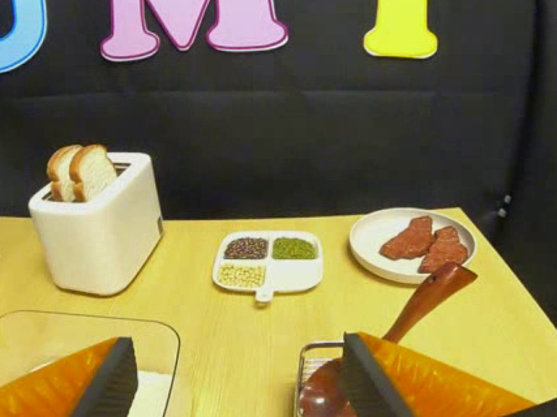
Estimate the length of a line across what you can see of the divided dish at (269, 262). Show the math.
Real size ≈ 16.1 cm
Edge pixels: (213, 267), (322, 267)
Size in pixels = 322 - 213 = 109 px
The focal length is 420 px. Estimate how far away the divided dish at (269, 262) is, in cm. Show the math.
Distance = focal length * real size / size in pixels = 420 * 16.1 / 109 = 62.0 cm
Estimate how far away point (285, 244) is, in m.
0.653
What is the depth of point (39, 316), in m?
0.384
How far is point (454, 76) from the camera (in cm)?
79.5
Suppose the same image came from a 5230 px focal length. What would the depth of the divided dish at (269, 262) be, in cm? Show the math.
Distance = focal length * real size / size in pixels = 5230 * 16.1 / 109 = 772.5 cm
